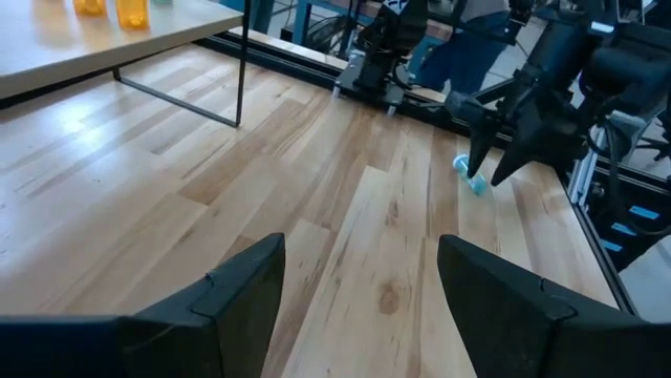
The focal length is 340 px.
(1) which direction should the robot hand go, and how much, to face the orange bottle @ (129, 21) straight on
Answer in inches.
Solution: It needs 7.2 in left and 3.6 in up.
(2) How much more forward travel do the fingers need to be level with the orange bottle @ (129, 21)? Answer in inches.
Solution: 8.3 in or so.
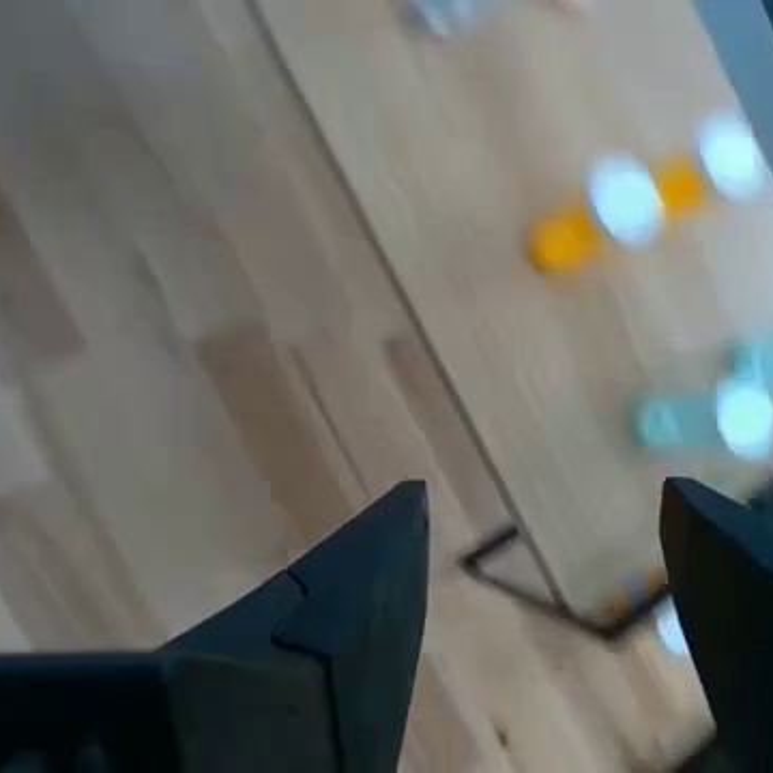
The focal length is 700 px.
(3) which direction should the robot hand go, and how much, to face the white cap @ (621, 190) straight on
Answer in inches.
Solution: It needs 1.3 in right and 1.4 in up.
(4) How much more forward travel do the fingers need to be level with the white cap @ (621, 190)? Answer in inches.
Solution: 5.6 in or so.
